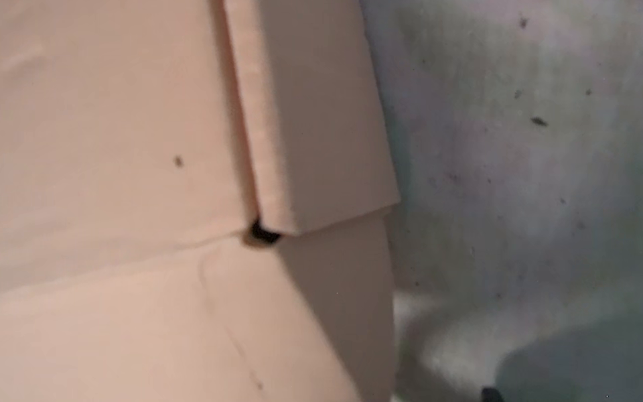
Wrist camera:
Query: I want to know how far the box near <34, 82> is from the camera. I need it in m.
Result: Looks like 0.086 m.
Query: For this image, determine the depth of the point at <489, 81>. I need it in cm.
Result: Looks like 8.9 cm.
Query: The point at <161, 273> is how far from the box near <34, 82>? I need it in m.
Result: 0.039 m or so.
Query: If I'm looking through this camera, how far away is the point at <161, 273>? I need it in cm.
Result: 7.7 cm, roughly.
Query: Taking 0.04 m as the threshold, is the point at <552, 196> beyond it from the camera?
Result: Yes.
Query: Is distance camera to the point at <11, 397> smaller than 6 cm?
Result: No.
